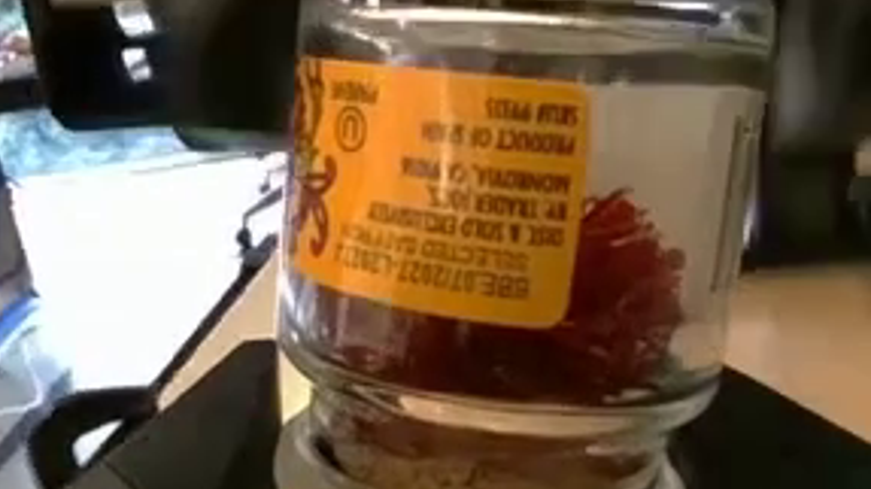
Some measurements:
If told to leave out the narrower object, which of the yellow label located at (441,153) or the labelled spice jar located at (529,86) would you keep? The labelled spice jar
If someone subtracted the length of the labelled spice jar located at (529,86) from the length of the yellow label located at (441,153) and got a negative number, did they make an error? No
